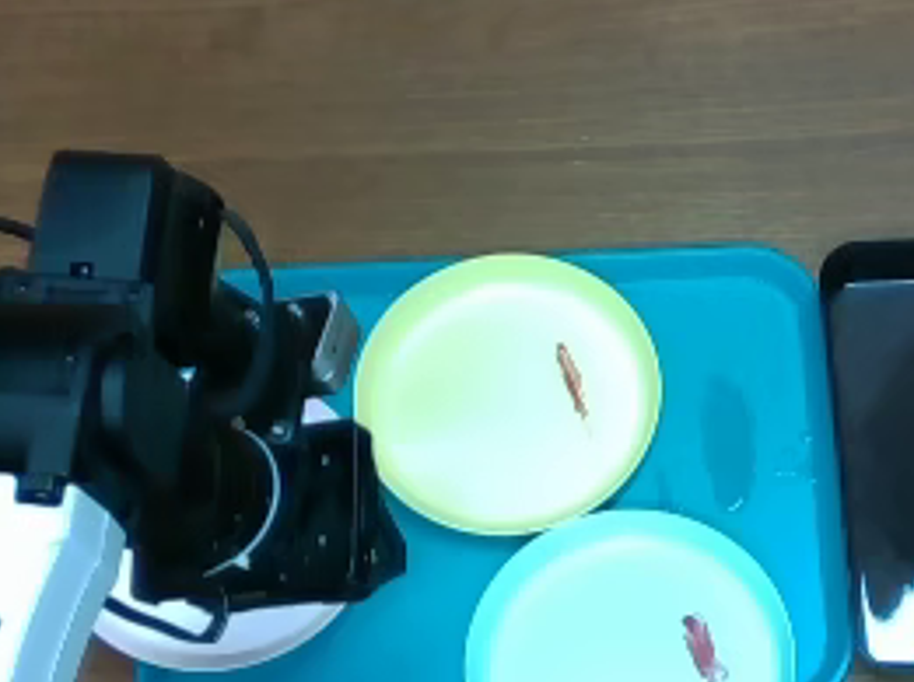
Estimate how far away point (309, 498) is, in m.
0.617
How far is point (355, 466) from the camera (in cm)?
61.5
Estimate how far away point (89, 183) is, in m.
0.534
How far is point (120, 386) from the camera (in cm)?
46.4
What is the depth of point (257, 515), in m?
0.592
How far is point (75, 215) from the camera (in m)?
0.532
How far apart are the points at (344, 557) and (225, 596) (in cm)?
5.7
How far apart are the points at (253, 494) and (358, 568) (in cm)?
4.9
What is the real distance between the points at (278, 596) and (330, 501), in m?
0.044
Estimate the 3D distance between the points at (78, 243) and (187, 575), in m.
0.153
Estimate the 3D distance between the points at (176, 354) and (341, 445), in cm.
7.7
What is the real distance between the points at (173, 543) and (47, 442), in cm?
12.8
